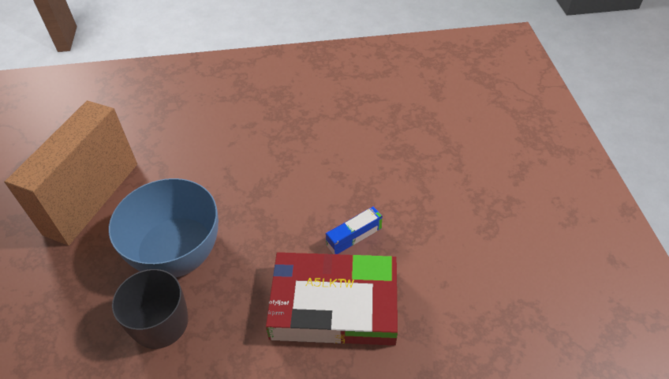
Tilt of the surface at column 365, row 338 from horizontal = 90 degrees
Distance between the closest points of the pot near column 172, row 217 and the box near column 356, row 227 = 0.116 m
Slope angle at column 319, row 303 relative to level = 0 degrees
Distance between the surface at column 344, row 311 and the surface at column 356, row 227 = 0.106 m
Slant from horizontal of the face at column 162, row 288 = 84 degrees
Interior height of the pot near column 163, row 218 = 0.052 m
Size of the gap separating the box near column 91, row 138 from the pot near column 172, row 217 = 0.058 m
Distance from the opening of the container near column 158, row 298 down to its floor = 0.048 m
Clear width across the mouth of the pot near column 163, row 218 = 0.110 m
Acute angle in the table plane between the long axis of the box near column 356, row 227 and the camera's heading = 57 degrees
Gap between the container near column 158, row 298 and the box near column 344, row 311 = 0.082 m
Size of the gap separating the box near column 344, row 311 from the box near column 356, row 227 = 0.016 m
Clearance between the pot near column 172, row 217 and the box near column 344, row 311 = 0.068 m
